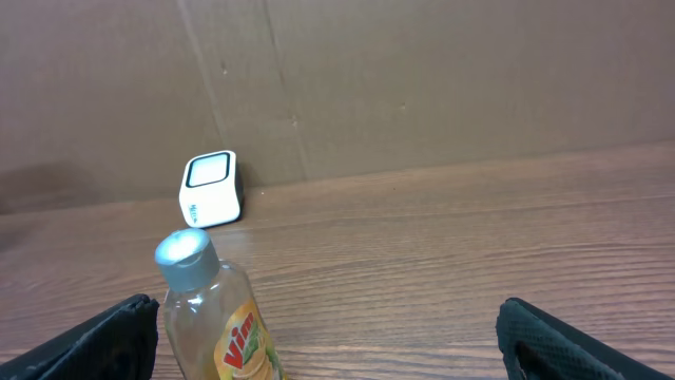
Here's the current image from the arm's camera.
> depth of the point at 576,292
31.1 centimetres from the camera.
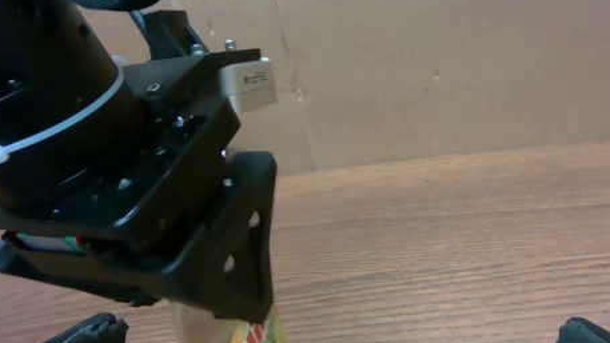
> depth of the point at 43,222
13.5 centimetres from the camera.
